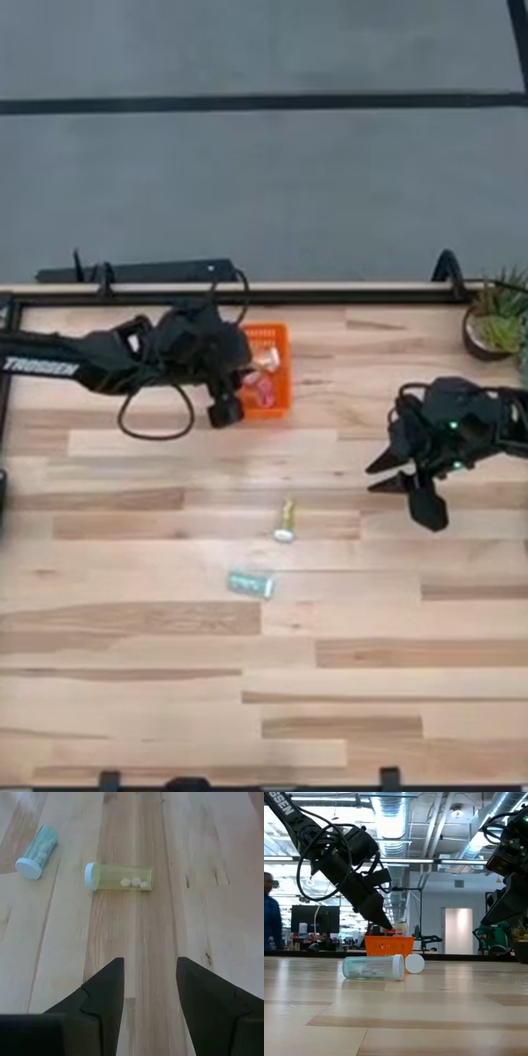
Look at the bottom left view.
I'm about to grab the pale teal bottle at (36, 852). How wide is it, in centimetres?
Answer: Approx. 2.7 cm.
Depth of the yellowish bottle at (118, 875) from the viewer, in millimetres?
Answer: Approx. 238 mm.
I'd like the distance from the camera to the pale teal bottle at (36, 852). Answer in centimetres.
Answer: Approx. 26.4 cm.
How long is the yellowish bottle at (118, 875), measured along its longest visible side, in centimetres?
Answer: Approx. 6.4 cm.
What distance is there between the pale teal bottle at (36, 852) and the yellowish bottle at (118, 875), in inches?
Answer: Approx. 4.0 in.
